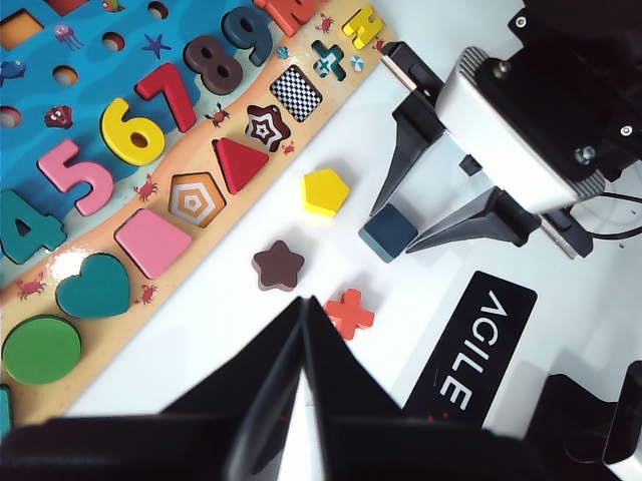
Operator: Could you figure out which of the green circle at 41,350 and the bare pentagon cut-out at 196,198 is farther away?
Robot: bare pentagon cut-out
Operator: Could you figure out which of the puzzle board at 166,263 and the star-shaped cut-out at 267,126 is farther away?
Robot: star-shaped cut-out
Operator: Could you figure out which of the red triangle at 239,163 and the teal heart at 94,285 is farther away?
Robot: red triangle
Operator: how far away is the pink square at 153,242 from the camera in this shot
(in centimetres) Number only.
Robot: 26.5
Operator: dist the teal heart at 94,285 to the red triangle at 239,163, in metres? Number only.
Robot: 0.112
